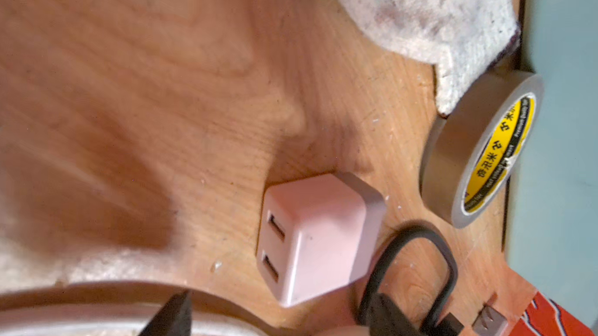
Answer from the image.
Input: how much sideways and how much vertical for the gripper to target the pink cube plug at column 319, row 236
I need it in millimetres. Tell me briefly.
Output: Approximately 16 mm right and 11 mm up.
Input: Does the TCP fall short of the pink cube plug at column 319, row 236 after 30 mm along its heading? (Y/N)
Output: N.
